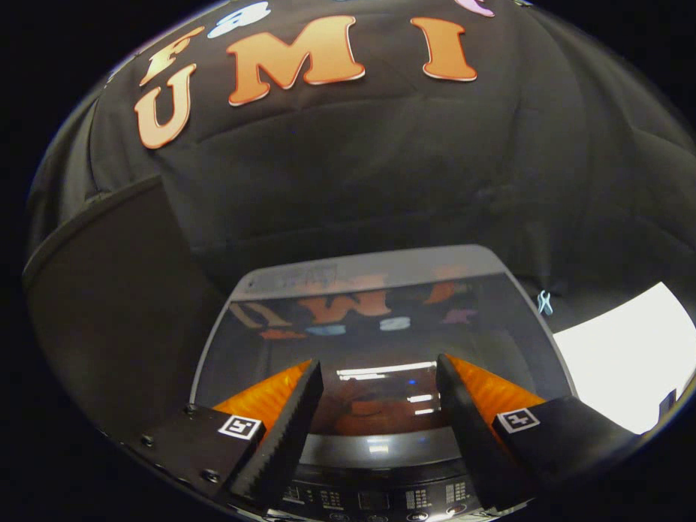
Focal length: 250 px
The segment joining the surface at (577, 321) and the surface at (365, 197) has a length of 123.8 cm.
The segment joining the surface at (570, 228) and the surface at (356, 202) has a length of 88.9 cm.
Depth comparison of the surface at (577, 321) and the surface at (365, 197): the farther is the surface at (577, 321).
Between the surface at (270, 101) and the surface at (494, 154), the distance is 66.6 cm.
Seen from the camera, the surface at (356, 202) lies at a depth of 69.1 cm.
